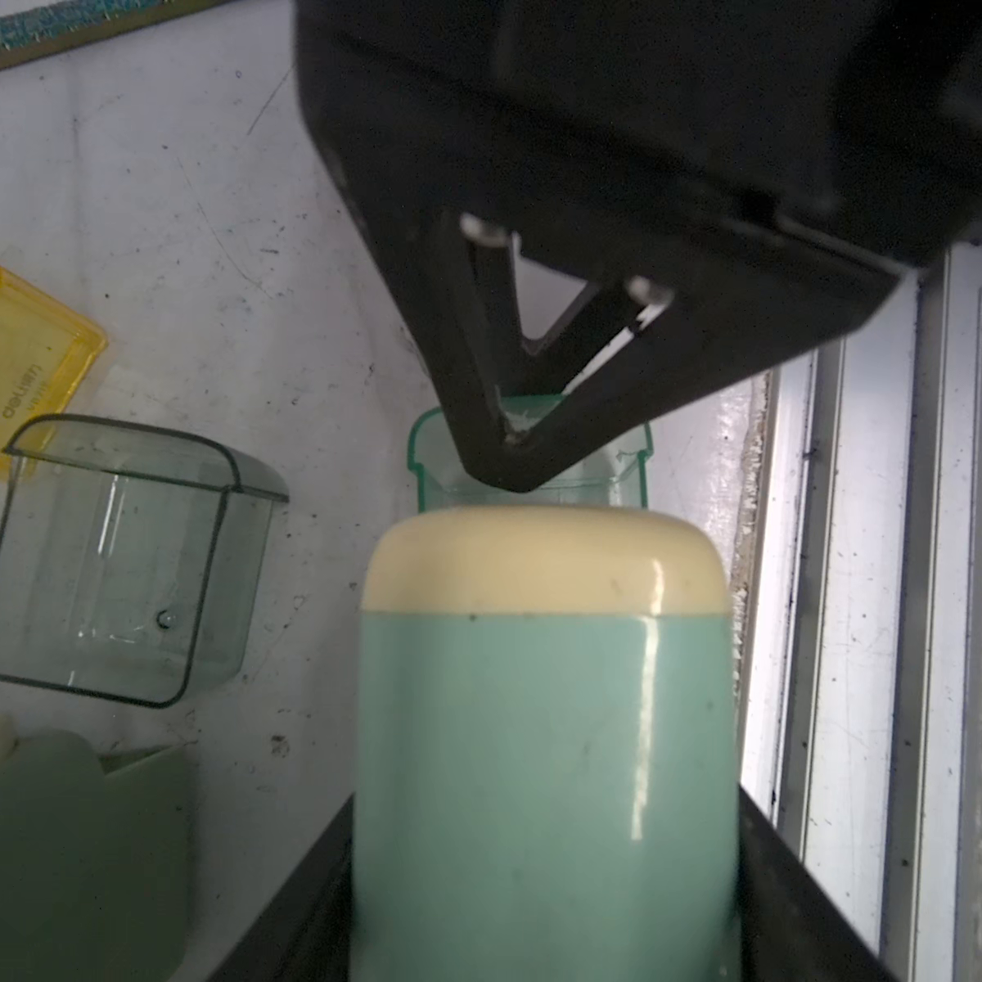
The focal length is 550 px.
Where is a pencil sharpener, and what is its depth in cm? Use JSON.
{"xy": [544, 680], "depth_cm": 6.6}
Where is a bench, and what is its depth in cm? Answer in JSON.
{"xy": [188, 256], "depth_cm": 15.9}
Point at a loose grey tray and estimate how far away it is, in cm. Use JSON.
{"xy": [119, 578], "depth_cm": 14.6}
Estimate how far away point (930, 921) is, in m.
0.14
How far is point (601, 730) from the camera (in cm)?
6.6
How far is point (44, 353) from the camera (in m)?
0.14
